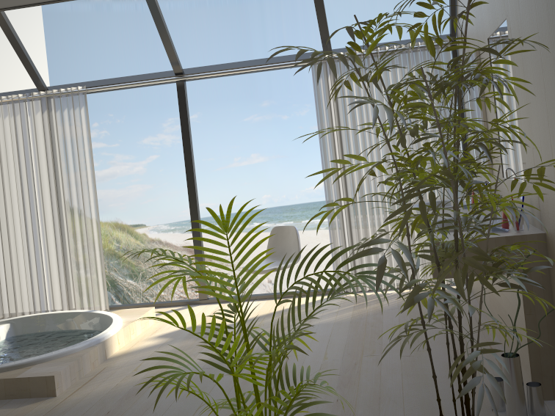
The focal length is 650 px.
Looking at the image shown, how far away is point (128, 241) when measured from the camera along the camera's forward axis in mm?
15632

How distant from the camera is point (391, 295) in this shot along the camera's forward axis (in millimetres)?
5534

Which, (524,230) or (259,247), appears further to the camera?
(259,247)

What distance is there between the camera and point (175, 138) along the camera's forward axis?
15.9 metres

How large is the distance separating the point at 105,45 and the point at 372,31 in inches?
566

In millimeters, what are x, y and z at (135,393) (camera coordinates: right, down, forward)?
(-809, 1054, 3839)

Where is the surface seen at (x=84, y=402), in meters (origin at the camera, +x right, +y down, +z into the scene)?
(-1.08, 1.09, 3.80)

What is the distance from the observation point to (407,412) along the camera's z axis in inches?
123

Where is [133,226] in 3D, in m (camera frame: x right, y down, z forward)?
(-3.43, 0.42, 15.67)

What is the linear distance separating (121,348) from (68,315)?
0.95m

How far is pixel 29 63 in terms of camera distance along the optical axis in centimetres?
587

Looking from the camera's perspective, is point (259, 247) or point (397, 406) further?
point (259, 247)

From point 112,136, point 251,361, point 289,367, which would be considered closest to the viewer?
point 251,361

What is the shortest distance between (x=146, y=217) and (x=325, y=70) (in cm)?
1093

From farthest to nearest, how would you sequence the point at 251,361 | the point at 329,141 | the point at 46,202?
1. the point at 46,202
2. the point at 329,141
3. the point at 251,361

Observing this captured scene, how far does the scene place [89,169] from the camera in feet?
19.7

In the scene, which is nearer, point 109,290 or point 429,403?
point 429,403

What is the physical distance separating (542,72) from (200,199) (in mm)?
13768

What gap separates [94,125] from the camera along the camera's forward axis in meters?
15.2

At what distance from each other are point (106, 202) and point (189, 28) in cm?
467

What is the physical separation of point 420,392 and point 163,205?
1306cm

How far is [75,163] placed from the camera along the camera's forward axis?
19.7ft

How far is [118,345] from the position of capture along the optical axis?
482 cm
